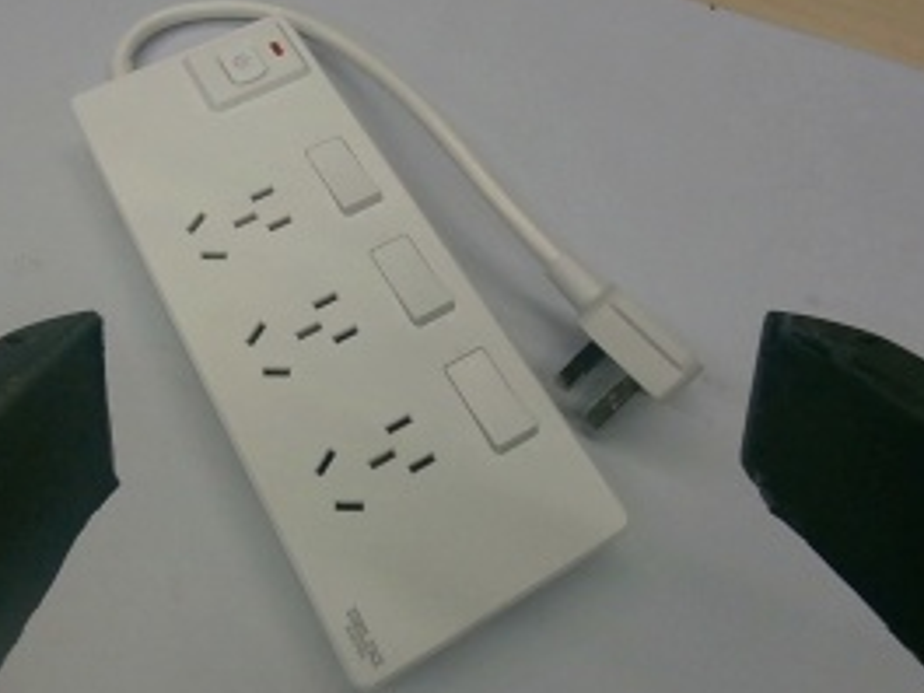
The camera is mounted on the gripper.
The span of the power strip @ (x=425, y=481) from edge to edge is 83mm.
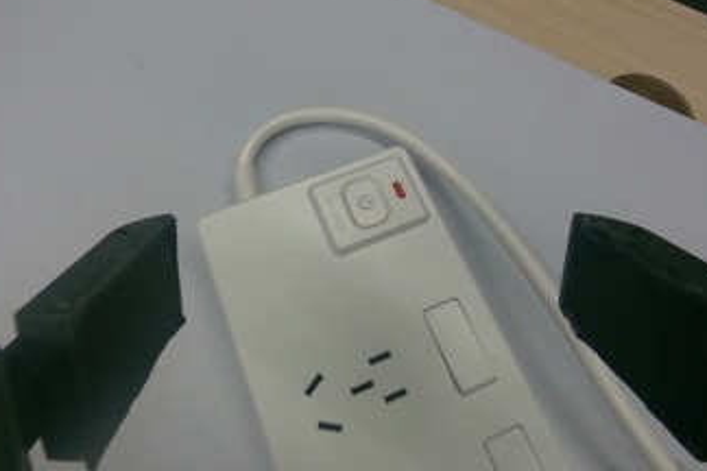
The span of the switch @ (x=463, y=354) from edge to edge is 13mm.
